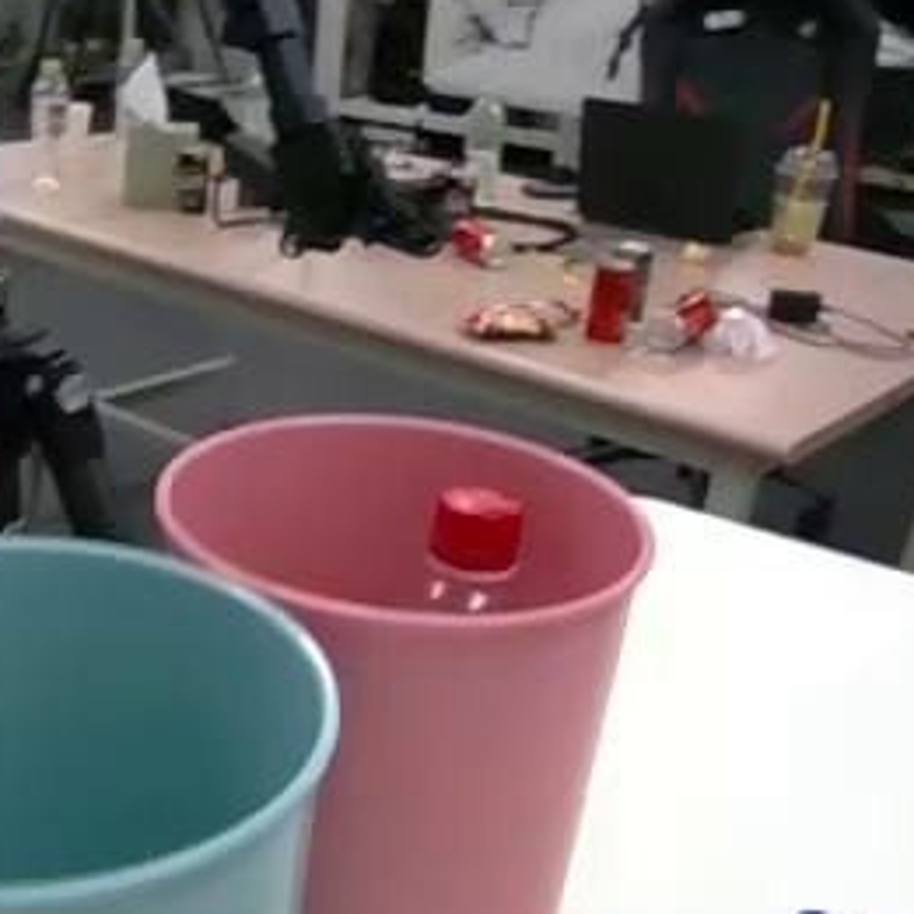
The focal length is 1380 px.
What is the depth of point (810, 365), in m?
1.74
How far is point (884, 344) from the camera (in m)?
1.84
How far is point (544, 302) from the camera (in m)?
1.89
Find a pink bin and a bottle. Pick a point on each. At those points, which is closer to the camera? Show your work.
Pink bin: at (449, 817), depth: about 41.8 cm
Bottle: at (474, 544), depth: about 48.4 cm
Comparison: 41.8 < 48.4
Answer: pink bin
